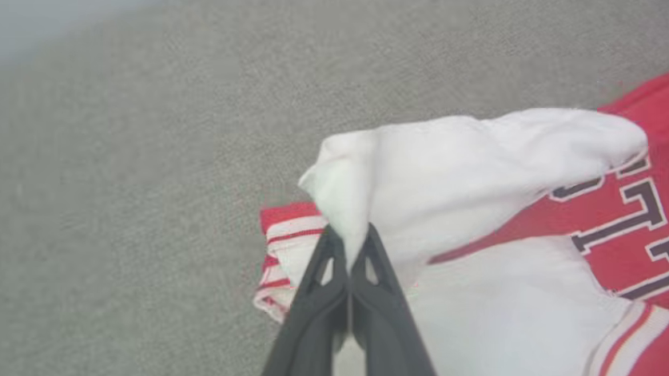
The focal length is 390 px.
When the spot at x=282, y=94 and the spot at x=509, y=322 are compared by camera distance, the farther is the spot at x=282, y=94.
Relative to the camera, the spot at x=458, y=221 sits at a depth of 13.9 centimetres.
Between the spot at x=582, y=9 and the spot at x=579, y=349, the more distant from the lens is the spot at x=582, y=9.
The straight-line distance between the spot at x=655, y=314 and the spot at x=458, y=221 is 13.1 centimetres.
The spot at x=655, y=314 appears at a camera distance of 17.6 centimetres.
